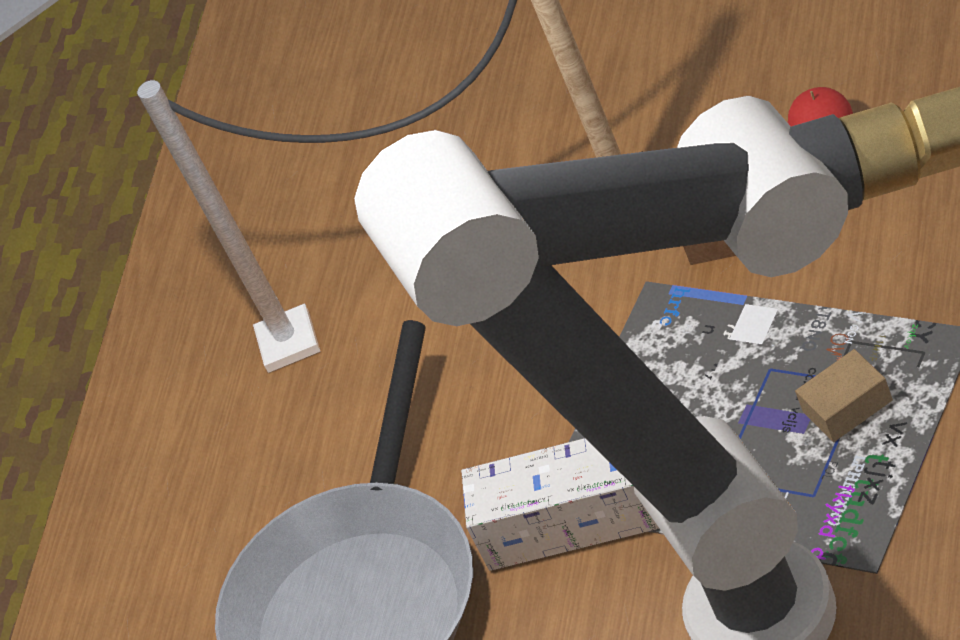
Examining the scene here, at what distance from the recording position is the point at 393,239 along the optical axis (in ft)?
7.437

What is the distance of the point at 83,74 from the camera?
14.947 feet

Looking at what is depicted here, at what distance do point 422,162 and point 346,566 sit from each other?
717 mm

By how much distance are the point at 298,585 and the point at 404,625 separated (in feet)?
0.398

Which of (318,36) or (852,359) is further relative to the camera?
(318,36)

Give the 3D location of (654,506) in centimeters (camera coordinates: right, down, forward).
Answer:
(13.9, 14.8, 256.4)

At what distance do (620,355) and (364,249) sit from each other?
775 mm

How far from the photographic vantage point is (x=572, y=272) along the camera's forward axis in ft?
10.031

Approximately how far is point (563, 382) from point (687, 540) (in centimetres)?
23.4

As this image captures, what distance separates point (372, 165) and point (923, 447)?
0.713 m

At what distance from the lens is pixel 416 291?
7.378 feet

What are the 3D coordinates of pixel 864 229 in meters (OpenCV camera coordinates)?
(0.355, -0.084, 2.979)

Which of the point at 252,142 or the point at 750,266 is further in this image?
the point at 252,142

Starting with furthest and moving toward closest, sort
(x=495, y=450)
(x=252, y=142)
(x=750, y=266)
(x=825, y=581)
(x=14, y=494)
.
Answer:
(x=14, y=494)
(x=252, y=142)
(x=495, y=450)
(x=825, y=581)
(x=750, y=266)

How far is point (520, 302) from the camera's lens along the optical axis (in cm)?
232.3

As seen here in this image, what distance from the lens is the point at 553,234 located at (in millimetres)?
2312

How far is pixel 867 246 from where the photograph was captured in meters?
2.965

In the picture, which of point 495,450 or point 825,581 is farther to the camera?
point 495,450

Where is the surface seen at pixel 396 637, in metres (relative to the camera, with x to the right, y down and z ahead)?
(-0.074, 0.280, 2.838)

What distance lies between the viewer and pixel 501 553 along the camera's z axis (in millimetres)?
2838

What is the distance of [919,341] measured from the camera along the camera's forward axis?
2.872 m

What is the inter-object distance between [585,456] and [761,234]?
445 mm

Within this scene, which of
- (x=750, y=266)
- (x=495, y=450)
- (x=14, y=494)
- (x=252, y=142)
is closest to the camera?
(x=750, y=266)
